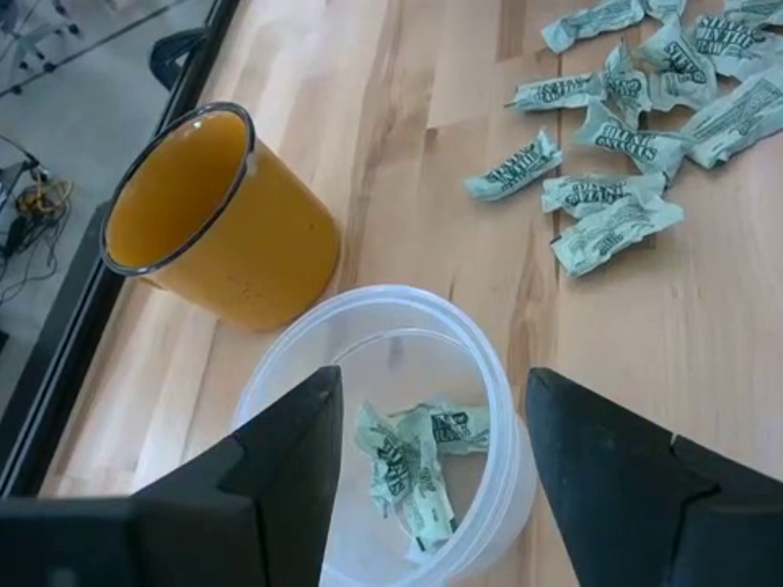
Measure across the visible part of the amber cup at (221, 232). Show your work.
Physical size ≈ 9.0 cm
Edge pixels: (166, 288), (286, 168)
Size in pixels = √((286 - 166)² + (288 - 168)²) = 170 px
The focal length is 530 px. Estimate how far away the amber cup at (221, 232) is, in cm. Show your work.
Depth = focal length × physical size / size in pixels = 530 × 9.0 / 170 = 28.1 cm
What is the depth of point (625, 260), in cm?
24.3
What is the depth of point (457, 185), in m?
0.313
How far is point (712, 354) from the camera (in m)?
0.208
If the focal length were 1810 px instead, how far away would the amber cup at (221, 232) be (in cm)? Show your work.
Depth = focal length × physical size / size in pixels = 1810 × 9.0 / 170 = 95.8 cm
